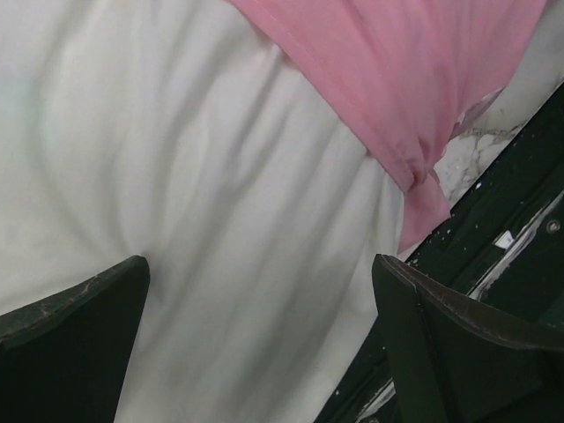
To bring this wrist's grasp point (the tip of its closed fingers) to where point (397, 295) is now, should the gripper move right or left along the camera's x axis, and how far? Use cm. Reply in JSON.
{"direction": "right", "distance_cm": 4.5}

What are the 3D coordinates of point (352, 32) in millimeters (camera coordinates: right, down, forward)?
(27, -69, 146)

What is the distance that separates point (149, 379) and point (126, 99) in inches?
4.43

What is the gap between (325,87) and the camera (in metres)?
0.148

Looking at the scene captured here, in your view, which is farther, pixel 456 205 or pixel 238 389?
pixel 456 205

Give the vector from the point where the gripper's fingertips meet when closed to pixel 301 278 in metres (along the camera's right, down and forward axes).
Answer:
(0.016, 0.009, 0.017)

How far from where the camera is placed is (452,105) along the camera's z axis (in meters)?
0.184

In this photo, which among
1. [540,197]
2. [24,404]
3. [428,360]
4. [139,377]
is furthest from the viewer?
[540,197]

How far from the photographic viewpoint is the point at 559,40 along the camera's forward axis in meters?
0.331

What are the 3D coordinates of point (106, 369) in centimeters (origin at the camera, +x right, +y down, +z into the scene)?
(-5.1, 4.6, 10.9)

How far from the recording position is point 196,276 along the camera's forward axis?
0.152 metres

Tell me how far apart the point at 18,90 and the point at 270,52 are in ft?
0.298

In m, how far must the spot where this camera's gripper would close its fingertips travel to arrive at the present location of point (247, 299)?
0.021

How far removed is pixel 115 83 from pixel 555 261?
37.4 cm

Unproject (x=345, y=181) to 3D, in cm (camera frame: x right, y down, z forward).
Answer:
(2.6, -1.2, 16.0)

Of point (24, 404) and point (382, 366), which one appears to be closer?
point (24, 404)

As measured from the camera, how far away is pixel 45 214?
14.1 centimetres

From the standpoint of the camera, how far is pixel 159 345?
155mm

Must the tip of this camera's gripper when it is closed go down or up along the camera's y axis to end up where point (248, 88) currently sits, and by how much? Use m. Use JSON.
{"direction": "up", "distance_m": 0.066}

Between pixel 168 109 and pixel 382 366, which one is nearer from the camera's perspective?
pixel 168 109

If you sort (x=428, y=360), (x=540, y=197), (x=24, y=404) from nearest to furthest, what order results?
(x=24, y=404), (x=428, y=360), (x=540, y=197)

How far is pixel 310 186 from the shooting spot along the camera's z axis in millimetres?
155

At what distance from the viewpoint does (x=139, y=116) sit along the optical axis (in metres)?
0.138

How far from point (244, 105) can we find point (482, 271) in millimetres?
291

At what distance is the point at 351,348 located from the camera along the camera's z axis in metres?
0.191

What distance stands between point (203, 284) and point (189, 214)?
0.030 meters

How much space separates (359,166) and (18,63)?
0.435 feet
